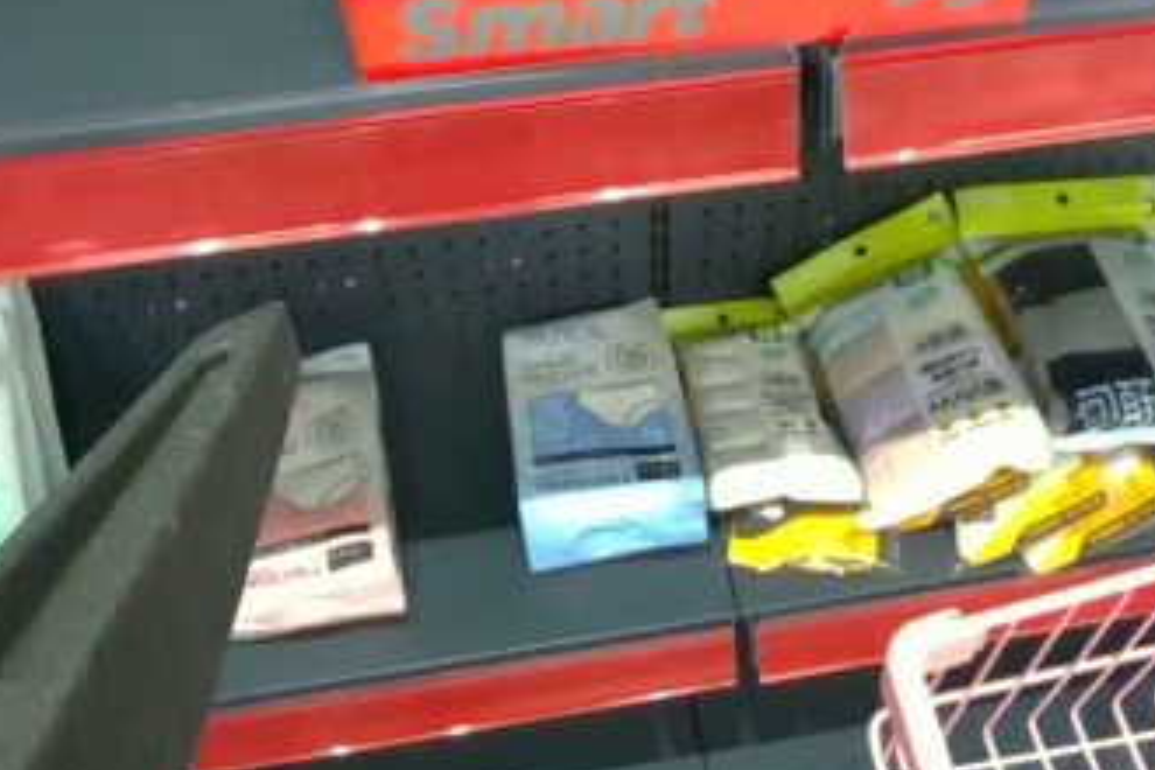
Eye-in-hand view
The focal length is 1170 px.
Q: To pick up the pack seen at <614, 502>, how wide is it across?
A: 113 mm
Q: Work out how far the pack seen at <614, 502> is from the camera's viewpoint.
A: 724 mm
